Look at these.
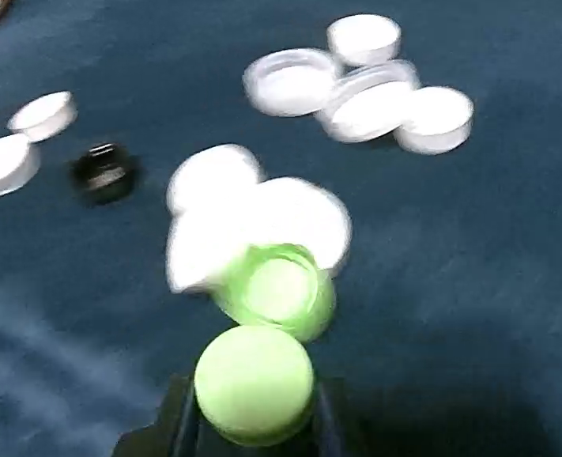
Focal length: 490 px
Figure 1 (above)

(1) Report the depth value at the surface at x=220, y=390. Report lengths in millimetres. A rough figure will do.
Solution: ~115 mm
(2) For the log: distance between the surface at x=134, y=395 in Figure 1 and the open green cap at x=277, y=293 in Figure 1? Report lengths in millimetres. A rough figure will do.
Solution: ~67 mm
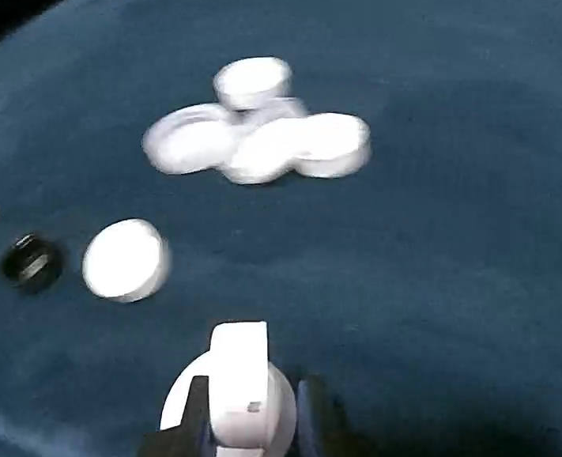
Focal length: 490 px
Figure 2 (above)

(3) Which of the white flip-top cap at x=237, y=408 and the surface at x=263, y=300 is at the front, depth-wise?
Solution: The white flip-top cap at x=237, y=408
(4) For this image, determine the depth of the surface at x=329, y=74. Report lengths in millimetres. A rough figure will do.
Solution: ~252 mm
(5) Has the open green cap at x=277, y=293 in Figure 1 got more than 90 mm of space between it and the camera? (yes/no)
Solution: Yes
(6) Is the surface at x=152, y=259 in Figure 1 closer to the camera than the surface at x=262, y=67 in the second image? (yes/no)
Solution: Yes
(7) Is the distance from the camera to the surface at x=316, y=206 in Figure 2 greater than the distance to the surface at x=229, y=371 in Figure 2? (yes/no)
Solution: Yes
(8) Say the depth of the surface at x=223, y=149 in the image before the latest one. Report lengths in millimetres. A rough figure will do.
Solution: ~192 mm
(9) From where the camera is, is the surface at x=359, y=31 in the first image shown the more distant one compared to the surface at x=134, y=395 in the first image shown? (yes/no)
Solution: Yes
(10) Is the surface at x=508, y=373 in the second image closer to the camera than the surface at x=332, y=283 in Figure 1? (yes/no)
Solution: Yes
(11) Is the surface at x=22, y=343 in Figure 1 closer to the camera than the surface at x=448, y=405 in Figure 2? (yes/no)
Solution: No
